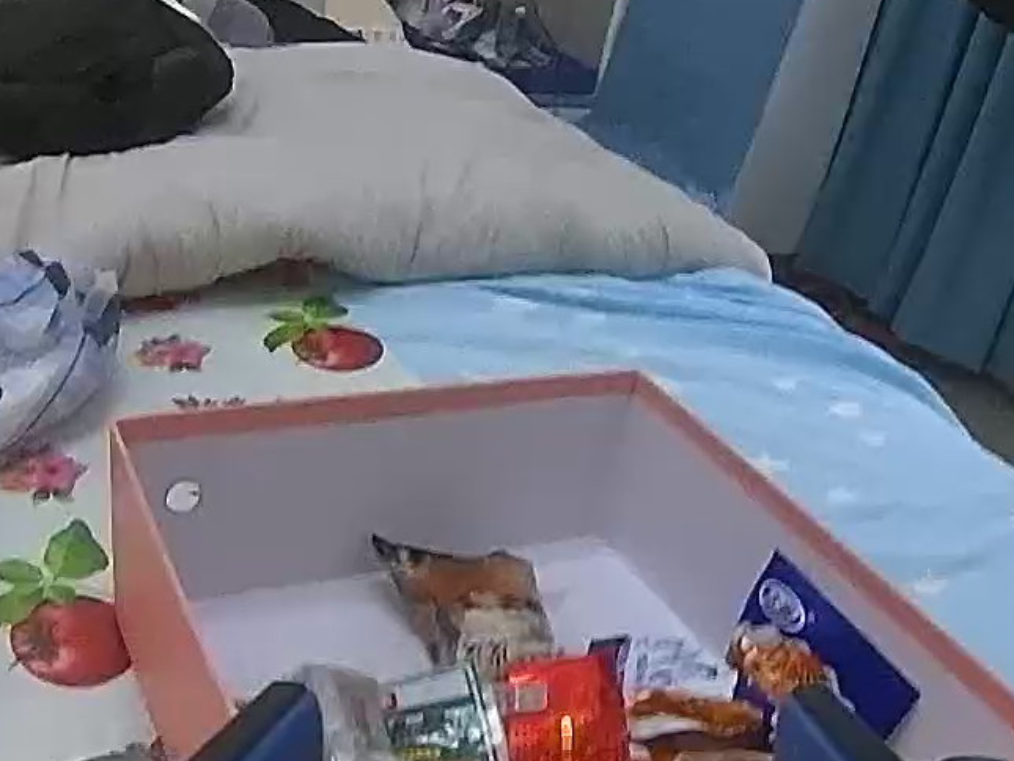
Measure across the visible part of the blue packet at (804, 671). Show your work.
True size ≈ 5.9 cm
Edge pixels: (766, 710), (851, 625)
Apparent size = √((851 - 766)² + (710 - 625)²) = 120 px
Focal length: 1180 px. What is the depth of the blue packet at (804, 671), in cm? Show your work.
Distance from the camera = focal length · true size / apparent size = 1180 · 5.9 / 120 = 58.0 cm
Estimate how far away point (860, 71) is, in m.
2.509
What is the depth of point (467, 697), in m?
0.531
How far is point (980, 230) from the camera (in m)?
2.364
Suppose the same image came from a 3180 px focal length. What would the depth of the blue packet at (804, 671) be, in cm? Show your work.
Distance from the camera = focal length · true size / apparent size = 3180 · 5.9 / 120 = 156.3 cm
